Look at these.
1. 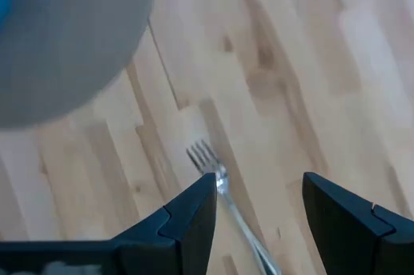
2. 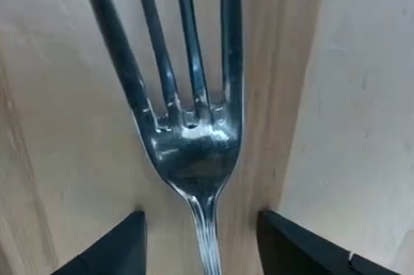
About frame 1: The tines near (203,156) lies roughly 210 mm from the fingertips.
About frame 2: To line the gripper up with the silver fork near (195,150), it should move 6 mm to the left and 28 mm up.
